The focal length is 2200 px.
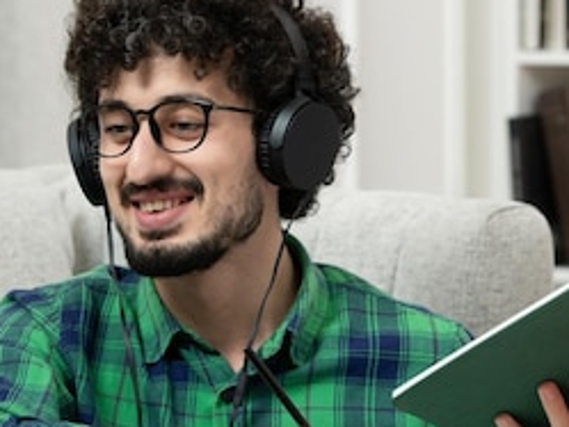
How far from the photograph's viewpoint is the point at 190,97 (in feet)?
6.00

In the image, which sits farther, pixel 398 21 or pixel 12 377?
pixel 398 21

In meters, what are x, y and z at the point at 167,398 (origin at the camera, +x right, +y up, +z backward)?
(-0.10, -0.16, -1.89)

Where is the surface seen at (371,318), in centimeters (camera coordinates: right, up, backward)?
(8, -9, -194)

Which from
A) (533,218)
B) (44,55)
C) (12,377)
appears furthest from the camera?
(44,55)

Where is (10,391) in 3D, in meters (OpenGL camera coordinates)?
(-0.22, -0.14, -1.80)

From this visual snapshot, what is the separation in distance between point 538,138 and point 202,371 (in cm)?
184

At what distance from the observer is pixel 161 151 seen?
1806mm

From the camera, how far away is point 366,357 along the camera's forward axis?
6.30 feet

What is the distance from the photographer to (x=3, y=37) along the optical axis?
3.09 m

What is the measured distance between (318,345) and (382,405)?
8 centimetres

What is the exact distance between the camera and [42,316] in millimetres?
1890

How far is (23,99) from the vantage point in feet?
10.1

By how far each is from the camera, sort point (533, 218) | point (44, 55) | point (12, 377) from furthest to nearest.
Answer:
point (44, 55), point (533, 218), point (12, 377)

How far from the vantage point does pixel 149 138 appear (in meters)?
1.81

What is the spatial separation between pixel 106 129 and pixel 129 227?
9 cm

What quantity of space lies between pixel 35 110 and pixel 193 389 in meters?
1.28

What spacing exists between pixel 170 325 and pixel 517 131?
5.86 ft

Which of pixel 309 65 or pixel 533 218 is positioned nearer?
pixel 309 65

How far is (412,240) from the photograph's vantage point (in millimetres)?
2216

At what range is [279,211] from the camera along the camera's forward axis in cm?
193

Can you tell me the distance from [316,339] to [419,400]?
14.3 inches

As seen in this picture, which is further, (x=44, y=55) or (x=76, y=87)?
(x=44, y=55)
